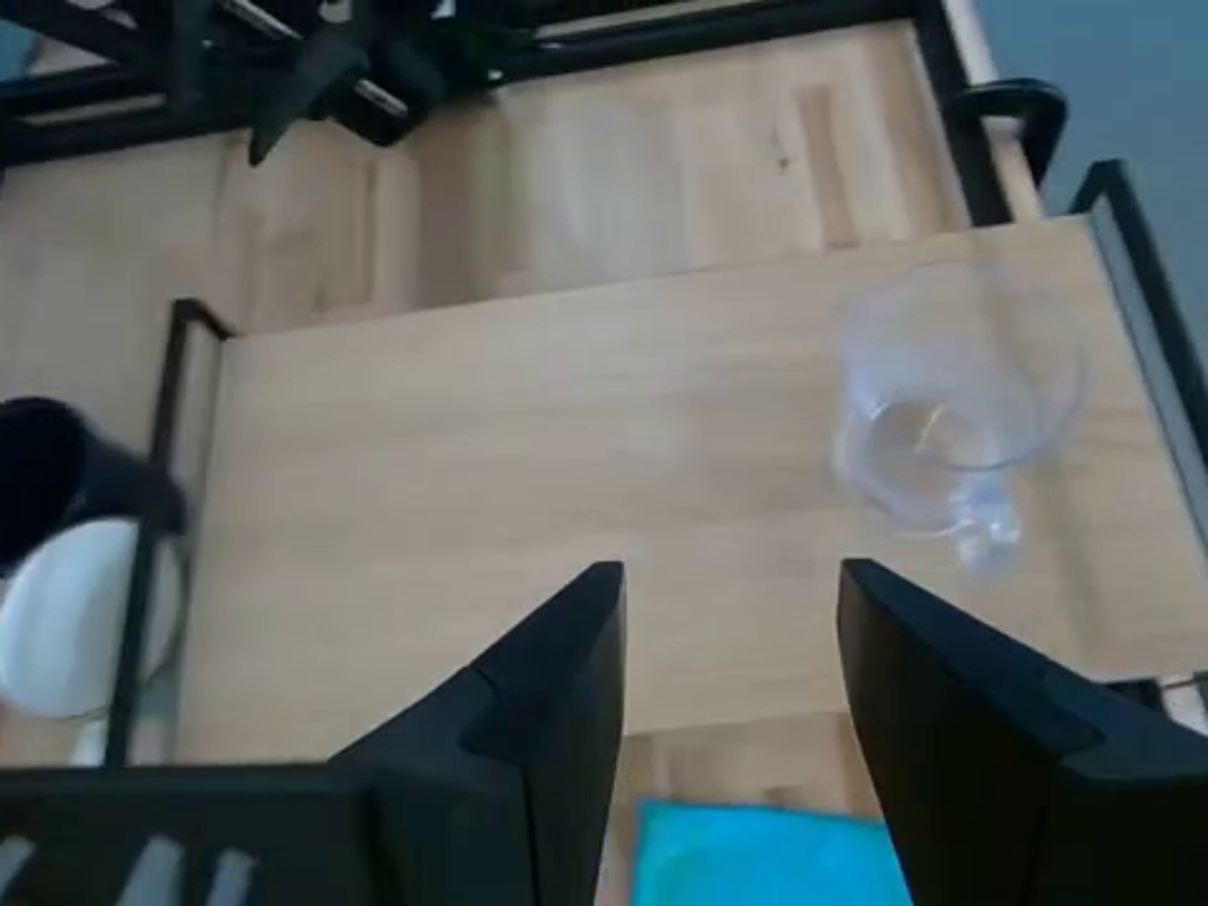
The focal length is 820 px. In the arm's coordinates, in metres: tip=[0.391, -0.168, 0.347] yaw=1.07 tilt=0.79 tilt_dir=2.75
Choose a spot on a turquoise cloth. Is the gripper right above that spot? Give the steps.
Turquoise cloth: pixel (726, 854)
Spot straight below the gripper: (756, 767)
Gap right in the picture ≈ -0.016 m
Gap up in the picture ≈ -0.041 m
Picture right, in the arm's axes = (cos(yaw), sin(yaw)) = (cos(1.07), sin(1.07)) = (0.480, 0.877)
Picture up, in the arm's axes = (-sin(yaw), cos(yaw)) = (-0.877, 0.480)
Move = gap right × picture right + gap up × picture up = -0.016 × (0.480, 0.877) + (-0.041) × (-0.877, 0.480) = (0.028, -0.034) m
Target = tip + move = (0.391, -0.168) + (0.028, -0.034) = (0.419, -0.202) m
Distance to move = √(0.028² + (-0.034)²) = 0.044 m
Lined up (within 0.02 m)? 0.044 ≥ 0.02, so no
